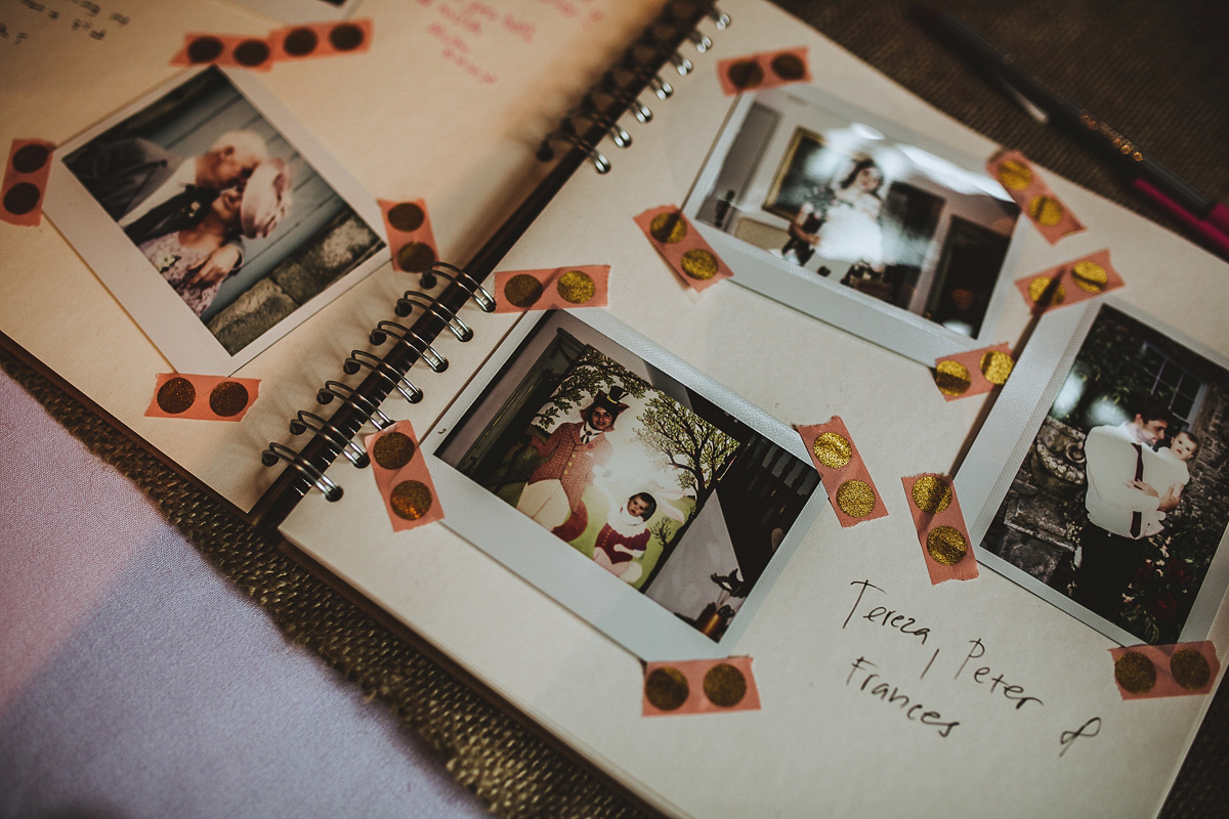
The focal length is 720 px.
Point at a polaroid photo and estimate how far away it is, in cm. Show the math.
Location: (622, 484)
Opposite edges: (467, 388), (776, 576)
Span in the image = sqrt((776 - 467)^2 + (576 - 388)^2) = 362 px
Actual span ≈ 10.3 cm
Depth = focal length * actual span / span in the image = 720 * 10.3 / 362 = 20.5 cm
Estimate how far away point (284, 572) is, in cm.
21.0
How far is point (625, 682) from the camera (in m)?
0.194
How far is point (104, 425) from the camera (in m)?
0.217
